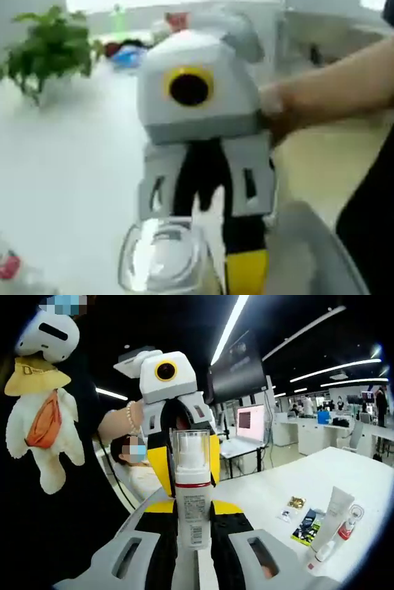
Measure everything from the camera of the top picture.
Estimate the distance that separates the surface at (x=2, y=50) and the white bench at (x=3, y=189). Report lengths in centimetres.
It's about 244 cm.
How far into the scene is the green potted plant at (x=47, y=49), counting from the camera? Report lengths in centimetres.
83 cm from the camera.
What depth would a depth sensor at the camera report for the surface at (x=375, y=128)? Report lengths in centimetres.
The surface at (x=375, y=128) sits about 226 cm away.
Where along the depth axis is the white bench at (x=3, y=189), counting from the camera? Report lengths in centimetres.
It's about 59 cm away.
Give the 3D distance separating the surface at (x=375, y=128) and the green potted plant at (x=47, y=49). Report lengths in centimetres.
Somewhere around 250 cm.
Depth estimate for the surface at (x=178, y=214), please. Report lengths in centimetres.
About 18 cm from the camera.
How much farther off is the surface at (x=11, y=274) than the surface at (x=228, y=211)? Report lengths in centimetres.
Something like 11 cm.
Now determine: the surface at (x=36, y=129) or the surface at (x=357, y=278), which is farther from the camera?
The surface at (x=36, y=129) sits farther back.
